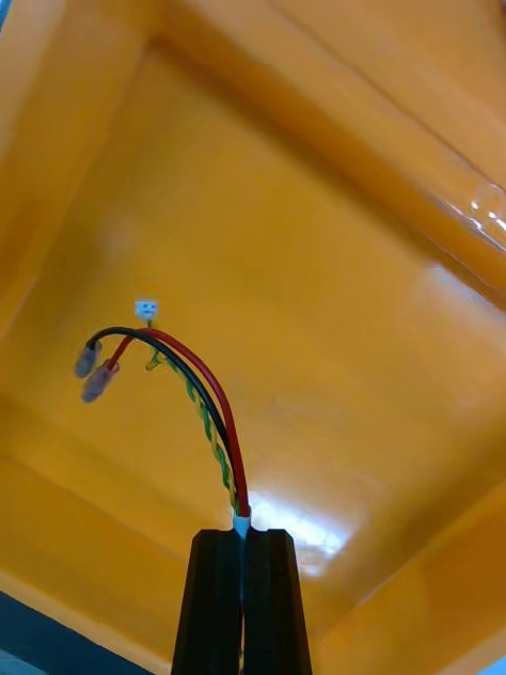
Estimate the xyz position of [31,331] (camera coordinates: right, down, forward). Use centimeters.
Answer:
(-13.3, -0.4, 24.9)

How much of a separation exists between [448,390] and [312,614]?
19.9 cm

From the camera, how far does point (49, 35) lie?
14.0cm

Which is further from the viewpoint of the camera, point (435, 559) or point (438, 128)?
point (435, 559)

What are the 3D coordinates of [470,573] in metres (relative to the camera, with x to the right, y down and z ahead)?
(0.134, 0.145, 0.259)

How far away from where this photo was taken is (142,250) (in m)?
0.228

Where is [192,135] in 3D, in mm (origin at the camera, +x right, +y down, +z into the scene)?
(-30, -100, 207)

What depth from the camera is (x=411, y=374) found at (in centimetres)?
24.1

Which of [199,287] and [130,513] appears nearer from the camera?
[199,287]

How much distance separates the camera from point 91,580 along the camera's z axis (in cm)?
25.4

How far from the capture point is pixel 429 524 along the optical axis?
0.275 meters

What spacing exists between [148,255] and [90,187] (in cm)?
4.6

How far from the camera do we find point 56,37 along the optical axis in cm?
14.1

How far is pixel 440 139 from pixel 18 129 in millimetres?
151

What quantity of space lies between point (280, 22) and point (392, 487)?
0.820 ft

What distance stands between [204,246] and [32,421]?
163 mm

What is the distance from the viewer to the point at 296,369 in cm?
24.5

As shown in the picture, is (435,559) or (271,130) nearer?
(271,130)

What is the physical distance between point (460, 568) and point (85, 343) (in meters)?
0.271

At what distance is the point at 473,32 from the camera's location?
0.608 feet

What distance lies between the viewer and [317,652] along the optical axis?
0.312 metres

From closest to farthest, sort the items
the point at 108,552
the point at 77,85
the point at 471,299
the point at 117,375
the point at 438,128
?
the point at 438,128 → the point at 77,85 → the point at 471,299 → the point at 117,375 → the point at 108,552

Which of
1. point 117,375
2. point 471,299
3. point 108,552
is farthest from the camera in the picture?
point 108,552
